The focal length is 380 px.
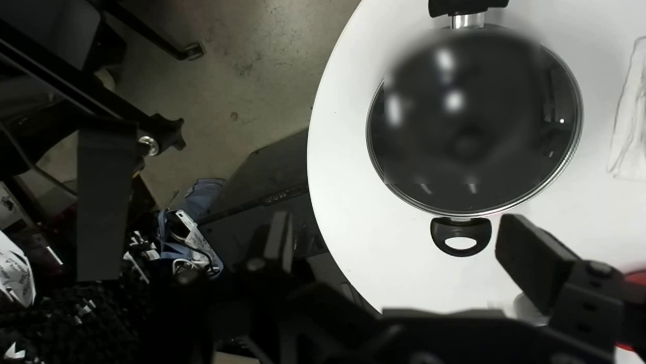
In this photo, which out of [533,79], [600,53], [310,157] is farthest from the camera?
[310,157]

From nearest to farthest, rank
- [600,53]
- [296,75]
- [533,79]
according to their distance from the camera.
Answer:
1. [533,79]
2. [600,53]
3. [296,75]

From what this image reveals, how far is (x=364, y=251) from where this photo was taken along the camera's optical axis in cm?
74.3

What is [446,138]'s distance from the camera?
487mm

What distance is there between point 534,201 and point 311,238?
0.630 metres

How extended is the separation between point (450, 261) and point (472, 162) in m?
0.280

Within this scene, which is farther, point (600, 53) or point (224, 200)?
point (224, 200)

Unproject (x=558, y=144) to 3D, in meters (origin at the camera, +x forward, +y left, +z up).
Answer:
(0.448, -0.281, 0.045)

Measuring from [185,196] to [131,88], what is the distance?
50.0 cm

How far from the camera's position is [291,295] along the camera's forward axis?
0.311 ft

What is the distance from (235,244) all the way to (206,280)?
43.58 inches

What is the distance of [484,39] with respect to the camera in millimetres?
419

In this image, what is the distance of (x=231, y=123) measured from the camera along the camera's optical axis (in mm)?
1528

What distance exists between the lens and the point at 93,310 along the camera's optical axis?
1.200 meters

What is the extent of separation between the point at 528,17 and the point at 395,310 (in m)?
0.586

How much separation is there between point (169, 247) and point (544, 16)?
1.487 m

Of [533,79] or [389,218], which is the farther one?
[389,218]

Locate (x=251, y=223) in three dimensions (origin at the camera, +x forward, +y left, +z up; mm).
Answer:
(1109, 211, -121)

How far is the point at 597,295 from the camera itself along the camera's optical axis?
9.6 cm

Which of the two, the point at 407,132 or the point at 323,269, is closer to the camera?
the point at 407,132

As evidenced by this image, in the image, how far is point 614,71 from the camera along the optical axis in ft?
1.625

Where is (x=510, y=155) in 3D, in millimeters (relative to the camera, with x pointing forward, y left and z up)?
(482, -240, 33)

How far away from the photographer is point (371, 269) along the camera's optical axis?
76.0 centimetres
